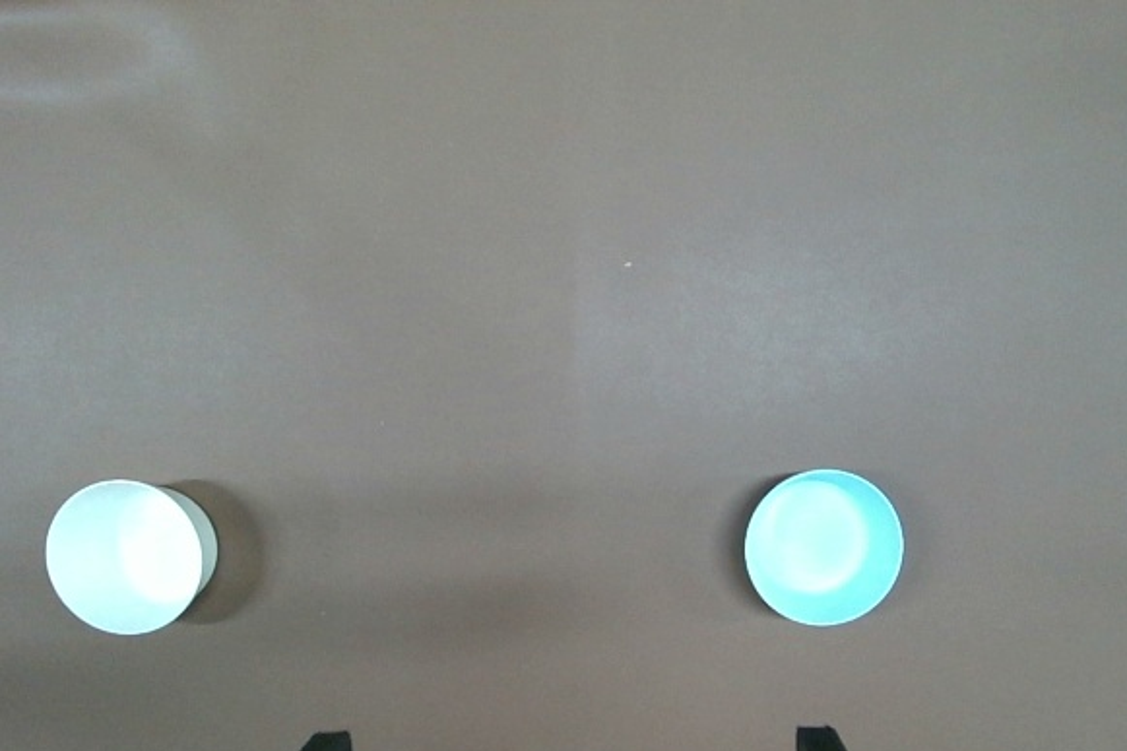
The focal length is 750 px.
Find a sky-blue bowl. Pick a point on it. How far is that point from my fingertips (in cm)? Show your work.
Where the fingertips would meet: at (576, 742), depth ≈ 16.4 cm
Sky-blue bowl: at (823, 546), depth ≈ 60.0 cm
Ahead = object depth − fingertip depth = 60.0 − 16.4 = 43.6 cm
Right of the fingertips ≈ 16.9 cm
Down from the fingertips ≈ 0.2 cm
Total distance = √(ahead² + right² + down²) = √(43.6² + 16.9² + 0.2²) = 46.8 cm
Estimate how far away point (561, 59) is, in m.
0.58
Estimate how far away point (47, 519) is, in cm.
60.9
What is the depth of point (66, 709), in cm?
62.2
